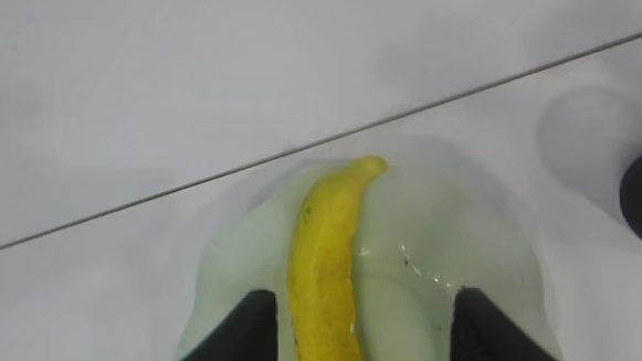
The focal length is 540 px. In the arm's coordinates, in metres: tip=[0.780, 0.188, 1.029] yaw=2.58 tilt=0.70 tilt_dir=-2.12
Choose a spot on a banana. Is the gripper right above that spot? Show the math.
Banana: pixel (330, 314)
Going straight down, the gripper lands at: (363, 356)
Gap right in the picture: about -0.019 m
Gap up in the picture: about 0.023 m
Picture right, in the arm's axes = (cos(yaw), sin(yaw)) = (cos(2.58), sin(2.58)) = (-0.846, 0.533)
Picture up, in the arm's axes = (-sin(yaw), cos(yaw)) = (-0.533, -0.846)
Move = gap right * picture right + gap up * picture up = -0.019 * (-0.846, 0.533) + 0.023 * (-0.533, -0.846) = (0.004, -0.030) m
Goal = tip + move = (0.780, 0.188) + (0.004, -0.030) = (0.784, 0.158) m
Distance to move = sqrt(0.004^2 + (-0.030)^2) = 0.030 m
Lined up (within 0.02 m)? 0.030 >= 0.02, so no
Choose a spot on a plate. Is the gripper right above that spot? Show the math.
Plate: pixel (487, 259)
Going straight down, the gripper lands at: (363, 356)
Gap right in the picture: about 0.077 m
Gap up in the picture: about 0.058 m
Picture right, in the arm's axes = (cos(yaw), sin(yaw)) = (cos(2.58), sin(2.58)) = (-0.846, 0.533)
Picture up, in the arm's axes = (-sin(yaw), cos(yaw)) = (-0.533, -0.846)
Move = gap right * picture right + gap up * picture up = 0.077 * (-0.846, 0.533) + 0.058 * (-0.533, -0.846) = (-0.096, -0.008) m
Goal = tip + move = (0.780, 0.188) + (-0.096, -0.008) = (0.684, 0.180) m
Distance to move = sqrt((-0.096)^2 + (-0.008)^2) = 0.096 m
Lined up (within 0.02 m)? 0.096 >= 0.02, so no
